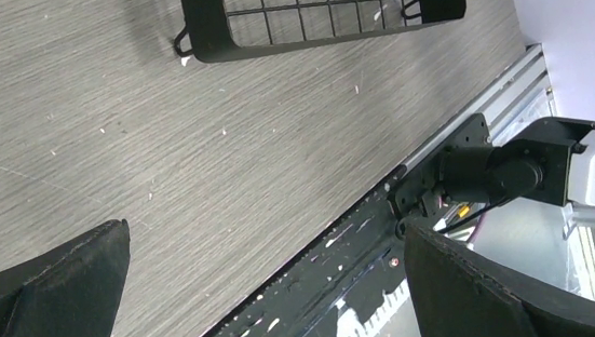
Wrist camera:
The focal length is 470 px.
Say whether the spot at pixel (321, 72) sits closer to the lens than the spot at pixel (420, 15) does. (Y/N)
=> Y
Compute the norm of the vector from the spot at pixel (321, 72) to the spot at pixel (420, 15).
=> roughly 6.4 in
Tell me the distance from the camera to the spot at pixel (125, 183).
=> roughly 12.5 in
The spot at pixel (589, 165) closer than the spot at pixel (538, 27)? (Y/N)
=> Y
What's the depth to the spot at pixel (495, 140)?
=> roughly 25.0 in
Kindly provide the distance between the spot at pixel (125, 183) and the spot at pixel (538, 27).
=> roughly 25.3 in
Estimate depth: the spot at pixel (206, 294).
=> roughly 14.1 in
